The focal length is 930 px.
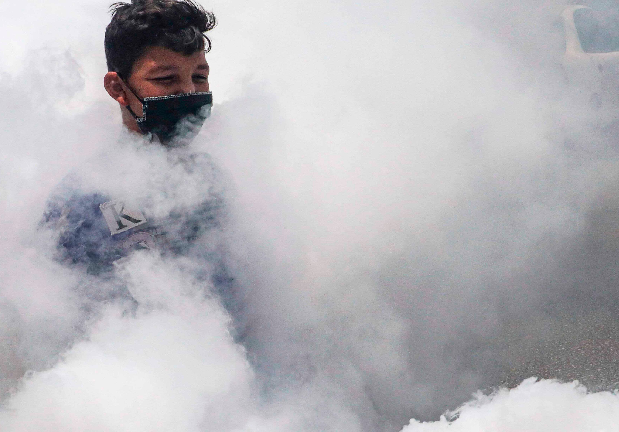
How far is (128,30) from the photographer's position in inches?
87.0

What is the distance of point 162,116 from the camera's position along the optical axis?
221cm

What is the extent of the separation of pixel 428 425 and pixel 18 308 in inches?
42.0

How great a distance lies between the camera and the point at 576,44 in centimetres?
556

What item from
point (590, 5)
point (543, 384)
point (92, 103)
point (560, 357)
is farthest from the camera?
point (590, 5)

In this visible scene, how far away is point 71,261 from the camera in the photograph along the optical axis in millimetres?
2096

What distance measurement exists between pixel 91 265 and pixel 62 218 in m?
0.14

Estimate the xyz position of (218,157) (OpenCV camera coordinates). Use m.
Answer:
(-0.26, -0.17, 2.60)

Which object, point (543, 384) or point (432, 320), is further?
point (432, 320)

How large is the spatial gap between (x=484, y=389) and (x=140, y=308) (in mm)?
1535

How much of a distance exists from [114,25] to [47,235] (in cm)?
54

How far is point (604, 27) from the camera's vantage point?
21.9 feet

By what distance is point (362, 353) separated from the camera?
3070 millimetres

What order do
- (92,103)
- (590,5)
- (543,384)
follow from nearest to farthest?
1. (543,384)
2. (92,103)
3. (590,5)

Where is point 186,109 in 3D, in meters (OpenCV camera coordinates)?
(-0.30, -0.26, 2.22)

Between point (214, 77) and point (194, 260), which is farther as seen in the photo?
point (214, 77)

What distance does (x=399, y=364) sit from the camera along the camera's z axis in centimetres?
318

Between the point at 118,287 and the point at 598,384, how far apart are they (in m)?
1.86

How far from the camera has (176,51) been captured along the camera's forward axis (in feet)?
7.31

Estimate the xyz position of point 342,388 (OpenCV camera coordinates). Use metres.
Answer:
(0.10, 0.50, 2.75)

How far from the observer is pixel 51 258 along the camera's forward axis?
218cm

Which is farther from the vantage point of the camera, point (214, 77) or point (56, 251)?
point (214, 77)

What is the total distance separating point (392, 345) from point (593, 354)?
0.80 meters
